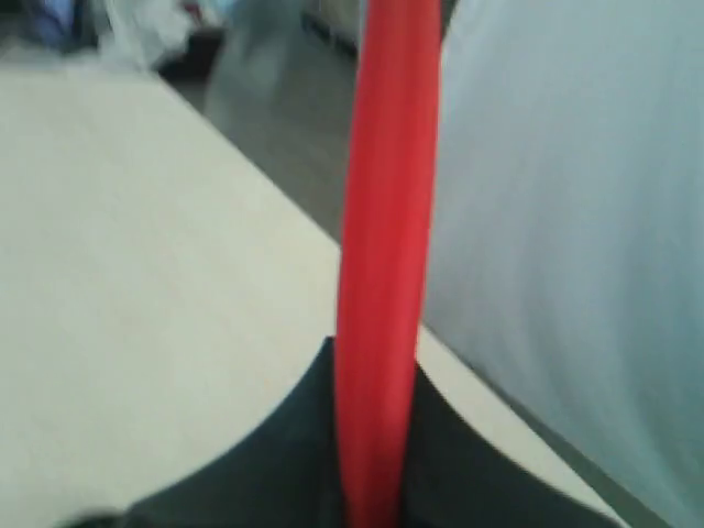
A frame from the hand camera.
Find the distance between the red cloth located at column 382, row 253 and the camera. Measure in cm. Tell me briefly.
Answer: Somewhere near 7.0 centimeters.
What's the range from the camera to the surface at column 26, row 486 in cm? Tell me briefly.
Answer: About 32.4 centimeters.
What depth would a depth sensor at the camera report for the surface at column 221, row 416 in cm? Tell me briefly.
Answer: 41.5 centimeters or so.
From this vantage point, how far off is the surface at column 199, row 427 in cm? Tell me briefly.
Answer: 40.0 centimeters from the camera.
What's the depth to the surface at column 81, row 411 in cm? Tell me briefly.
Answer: The depth is 37.5 centimeters.
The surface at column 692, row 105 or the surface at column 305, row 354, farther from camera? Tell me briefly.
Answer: The surface at column 692, row 105 sits farther back.
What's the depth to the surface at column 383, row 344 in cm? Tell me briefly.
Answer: The depth is 7.3 centimeters.
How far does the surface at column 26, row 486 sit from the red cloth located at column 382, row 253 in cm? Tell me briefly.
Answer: roughly 35.2 centimeters
